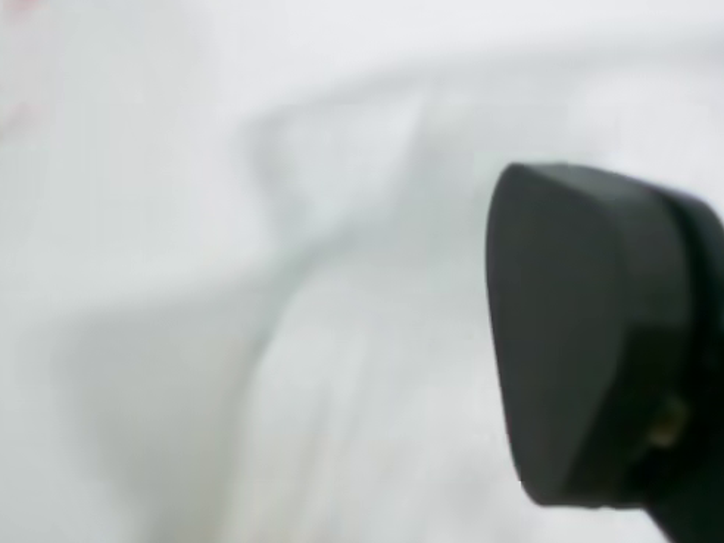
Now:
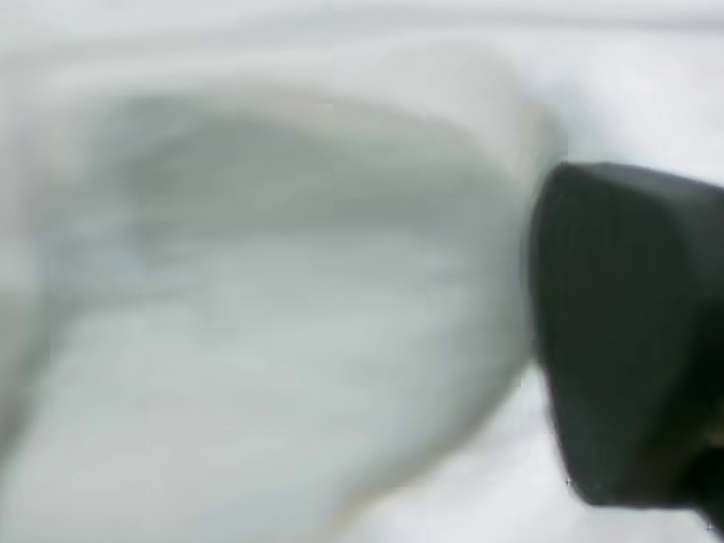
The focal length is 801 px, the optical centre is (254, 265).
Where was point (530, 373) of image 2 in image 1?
hidden
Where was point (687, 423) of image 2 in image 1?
on the gripper
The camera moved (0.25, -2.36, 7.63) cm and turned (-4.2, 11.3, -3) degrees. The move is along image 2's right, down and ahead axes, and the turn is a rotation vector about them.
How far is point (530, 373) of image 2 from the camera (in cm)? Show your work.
In image 1: hidden, so can't triangulate
Depth ≈ 13.6 cm
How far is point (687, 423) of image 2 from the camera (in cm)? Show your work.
In image 1: it moves with the camera, so can't triangulate
Depth ≈ 7.1 cm
